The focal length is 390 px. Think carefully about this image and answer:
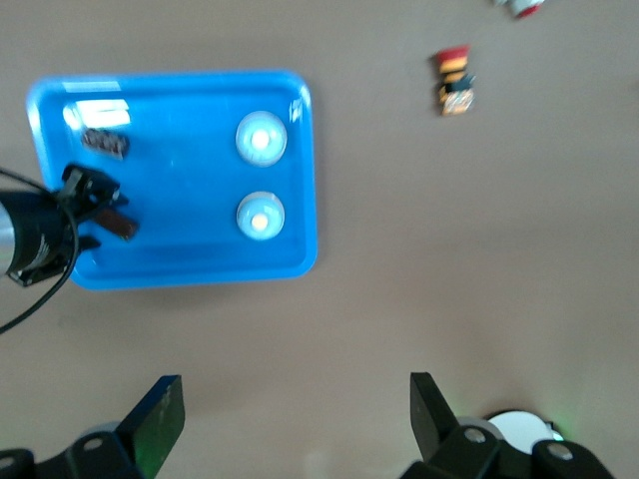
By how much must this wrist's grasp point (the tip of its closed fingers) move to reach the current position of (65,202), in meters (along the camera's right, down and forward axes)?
(-0.234, -0.097, 0.202)

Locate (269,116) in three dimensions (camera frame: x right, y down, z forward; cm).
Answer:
(-6.4, -15.2, 47.1)

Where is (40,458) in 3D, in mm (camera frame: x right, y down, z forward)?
(-450, 348, 613)

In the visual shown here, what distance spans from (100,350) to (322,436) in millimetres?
376

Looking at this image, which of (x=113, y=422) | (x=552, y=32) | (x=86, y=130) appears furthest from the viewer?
(x=113, y=422)

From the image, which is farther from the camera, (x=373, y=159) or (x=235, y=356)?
(x=235, y=356)

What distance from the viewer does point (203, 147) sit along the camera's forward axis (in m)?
0.498

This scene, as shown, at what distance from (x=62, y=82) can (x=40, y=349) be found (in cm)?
38.1

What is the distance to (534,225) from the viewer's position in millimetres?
567

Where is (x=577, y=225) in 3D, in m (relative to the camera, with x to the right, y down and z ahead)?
(0.382, -0.024, 0.573)

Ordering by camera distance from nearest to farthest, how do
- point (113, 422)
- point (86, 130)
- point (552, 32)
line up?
point (86, 130), point (552, 32), point (113, 422)

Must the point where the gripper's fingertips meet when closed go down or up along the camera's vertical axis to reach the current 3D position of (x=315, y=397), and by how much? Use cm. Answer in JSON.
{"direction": "down", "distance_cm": 19.2}

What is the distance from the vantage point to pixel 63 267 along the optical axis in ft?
1.264

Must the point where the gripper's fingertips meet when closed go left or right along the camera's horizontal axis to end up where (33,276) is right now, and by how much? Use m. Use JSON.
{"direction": "left", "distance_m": 0.263}

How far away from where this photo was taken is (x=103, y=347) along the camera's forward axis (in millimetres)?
567

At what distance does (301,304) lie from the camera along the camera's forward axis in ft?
1.877

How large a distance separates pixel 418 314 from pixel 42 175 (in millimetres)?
556

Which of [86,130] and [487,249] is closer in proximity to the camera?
[86,130]

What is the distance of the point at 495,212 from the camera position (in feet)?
1.826

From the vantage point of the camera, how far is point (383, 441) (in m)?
0.656

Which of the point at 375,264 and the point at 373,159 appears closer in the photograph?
the point at 373,159

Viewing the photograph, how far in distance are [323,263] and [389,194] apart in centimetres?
13.6

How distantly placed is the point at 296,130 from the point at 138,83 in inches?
7.56

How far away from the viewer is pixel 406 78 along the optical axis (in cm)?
49.6

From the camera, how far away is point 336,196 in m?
0.532

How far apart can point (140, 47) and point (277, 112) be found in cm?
17.9

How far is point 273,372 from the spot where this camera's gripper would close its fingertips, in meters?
0.465
